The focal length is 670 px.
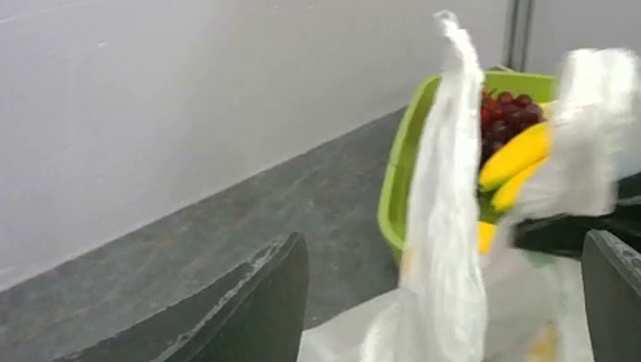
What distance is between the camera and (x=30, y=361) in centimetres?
59.6

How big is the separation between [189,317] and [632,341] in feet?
0.225

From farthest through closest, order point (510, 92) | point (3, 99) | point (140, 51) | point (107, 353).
point (510, 92), point (140, 51), point (3, 99), point (107, 353)

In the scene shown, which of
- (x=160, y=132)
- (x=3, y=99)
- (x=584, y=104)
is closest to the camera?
(x=584, y=104)

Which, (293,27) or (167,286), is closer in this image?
(167,286)

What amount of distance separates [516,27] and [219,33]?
48.9 cm

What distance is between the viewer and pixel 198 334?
0.093m

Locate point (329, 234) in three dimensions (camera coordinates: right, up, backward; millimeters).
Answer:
(12, -54, -698)

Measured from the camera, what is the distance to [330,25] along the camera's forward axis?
0.770 m

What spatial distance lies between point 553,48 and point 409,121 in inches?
14.13

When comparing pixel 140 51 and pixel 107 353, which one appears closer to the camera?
pixel 107 353

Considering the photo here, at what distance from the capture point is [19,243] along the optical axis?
0.660m

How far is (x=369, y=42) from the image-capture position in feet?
2.679

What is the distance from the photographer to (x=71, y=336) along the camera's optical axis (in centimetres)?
61.5

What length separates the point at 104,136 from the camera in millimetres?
665

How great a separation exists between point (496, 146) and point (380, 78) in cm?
21.9

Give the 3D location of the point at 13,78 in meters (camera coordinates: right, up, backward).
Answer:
(-0.242, 0.084, -0.594)

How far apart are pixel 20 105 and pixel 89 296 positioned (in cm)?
17.6

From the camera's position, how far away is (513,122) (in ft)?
2.268

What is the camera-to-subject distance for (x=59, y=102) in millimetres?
626

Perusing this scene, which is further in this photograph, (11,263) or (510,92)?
(510,92)

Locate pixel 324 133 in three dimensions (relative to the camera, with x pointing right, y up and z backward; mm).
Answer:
(8, 58, -836)

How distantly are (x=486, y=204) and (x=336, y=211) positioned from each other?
0.537 feet
